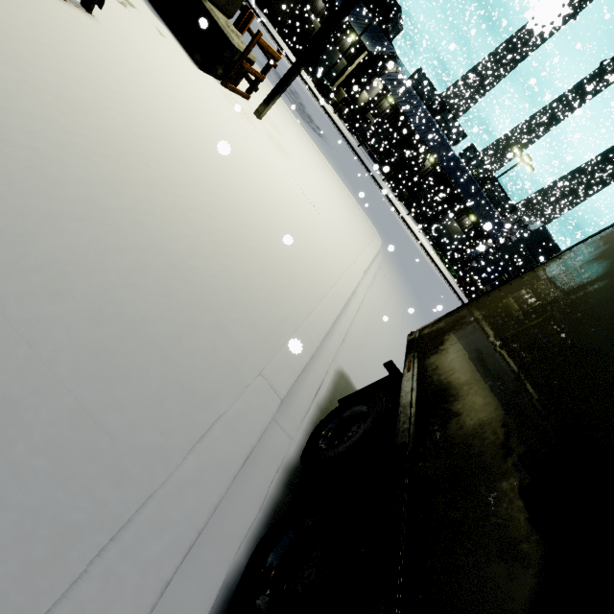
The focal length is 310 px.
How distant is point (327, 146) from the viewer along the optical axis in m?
16.0

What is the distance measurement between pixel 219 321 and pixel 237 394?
684mm

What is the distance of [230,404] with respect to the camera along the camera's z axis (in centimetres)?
239

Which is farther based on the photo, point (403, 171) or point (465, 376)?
point (403, 171)

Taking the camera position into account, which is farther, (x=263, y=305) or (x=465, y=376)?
(x=263, y=305)

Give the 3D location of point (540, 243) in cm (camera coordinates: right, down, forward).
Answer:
(2563, -700, 3369)

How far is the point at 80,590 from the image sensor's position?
1284 mm

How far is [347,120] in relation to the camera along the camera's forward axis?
32562 millimetres

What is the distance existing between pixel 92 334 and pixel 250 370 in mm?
1256

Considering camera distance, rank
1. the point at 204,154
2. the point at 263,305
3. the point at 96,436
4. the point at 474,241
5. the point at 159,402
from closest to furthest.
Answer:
the point at 96,436 → the point at 159,402 → the point at 263,305 → the point at 204,154 → the point at 474,241

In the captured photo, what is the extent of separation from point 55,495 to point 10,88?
302cm

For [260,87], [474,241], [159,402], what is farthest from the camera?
[474,241]

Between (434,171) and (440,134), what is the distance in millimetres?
4235

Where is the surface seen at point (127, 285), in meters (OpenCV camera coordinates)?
(-1.32, -0.16, 2.25)

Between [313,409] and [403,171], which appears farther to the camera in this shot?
[403,171]

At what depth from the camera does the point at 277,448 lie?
2.77m

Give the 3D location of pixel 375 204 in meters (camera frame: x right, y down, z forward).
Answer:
(4.06, -6.04, 18.16)

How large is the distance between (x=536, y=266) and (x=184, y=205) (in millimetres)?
3844

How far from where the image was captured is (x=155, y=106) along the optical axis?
13.1 feet

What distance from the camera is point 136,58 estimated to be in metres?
4.32

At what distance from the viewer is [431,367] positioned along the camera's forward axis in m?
2.86

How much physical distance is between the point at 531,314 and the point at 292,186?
17.6 feet

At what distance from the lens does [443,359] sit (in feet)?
9.34
